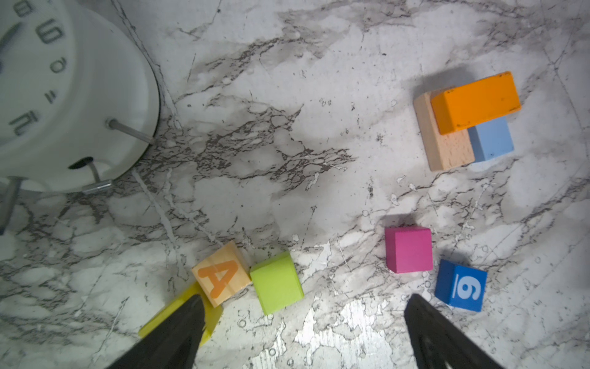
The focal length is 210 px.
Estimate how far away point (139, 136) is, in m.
0.119
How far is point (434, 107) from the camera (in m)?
0.158
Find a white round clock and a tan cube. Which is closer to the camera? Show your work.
White round clock: at (78, 81), depth ≈ 10.0 cm
Tan cube: at (222, 275), depth ≈ 14.0 cm
Compare the depths: 10.0 < 14.0
Answer: white round clock
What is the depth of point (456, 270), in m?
0.160
